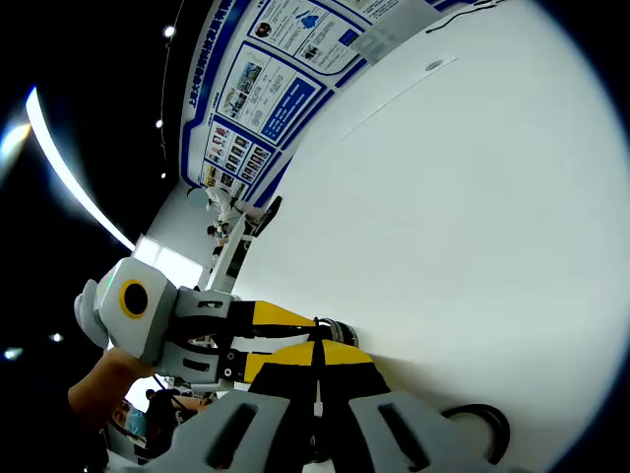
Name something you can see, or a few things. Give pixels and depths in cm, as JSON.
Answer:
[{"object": "wheel", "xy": [341, 330], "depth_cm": 12.9}]

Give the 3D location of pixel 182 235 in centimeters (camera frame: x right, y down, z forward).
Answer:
(-273.1, -17.2, 353.2)

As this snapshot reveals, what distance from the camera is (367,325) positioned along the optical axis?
0.427 feet

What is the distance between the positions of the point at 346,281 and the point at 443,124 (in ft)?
0.58

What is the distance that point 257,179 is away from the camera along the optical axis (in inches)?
129.01

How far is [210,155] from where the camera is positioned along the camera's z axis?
9.556ft

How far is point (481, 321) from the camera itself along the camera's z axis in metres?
0.07

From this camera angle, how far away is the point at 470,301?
0.08 m

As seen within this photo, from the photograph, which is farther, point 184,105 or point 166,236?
point 166,236

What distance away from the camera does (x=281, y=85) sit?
1.74 metres

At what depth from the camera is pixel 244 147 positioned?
266.7 centimetres

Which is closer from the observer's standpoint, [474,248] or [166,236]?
[474,248]

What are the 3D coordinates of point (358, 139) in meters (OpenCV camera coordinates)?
(0.067, -0.176, 0.316)

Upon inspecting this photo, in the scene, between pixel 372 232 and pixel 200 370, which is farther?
pixel 372 232

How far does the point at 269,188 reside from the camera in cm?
343.2

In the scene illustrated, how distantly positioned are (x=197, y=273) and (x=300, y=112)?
3.34 m

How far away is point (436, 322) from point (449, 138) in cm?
14.9

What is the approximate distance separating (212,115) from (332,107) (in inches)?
93.99
